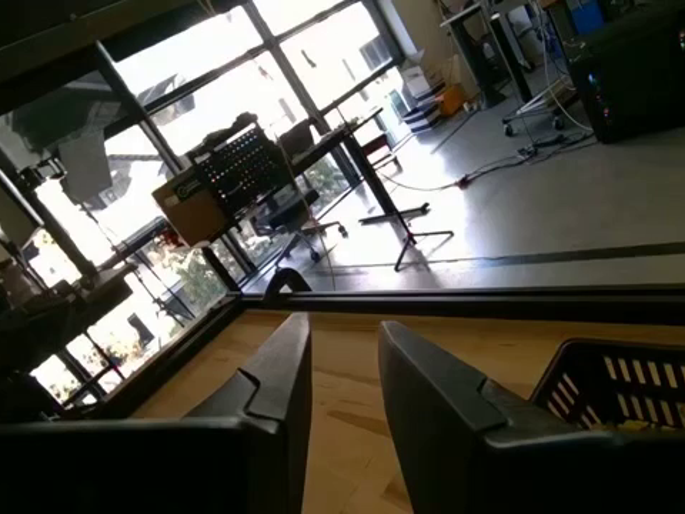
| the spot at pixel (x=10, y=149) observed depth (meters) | 3.30 |
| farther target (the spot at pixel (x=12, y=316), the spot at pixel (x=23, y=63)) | spot at pixel (x=23, y=63) |
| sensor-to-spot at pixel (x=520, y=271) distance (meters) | 2.08 |
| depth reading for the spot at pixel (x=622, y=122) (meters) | 2.60 |
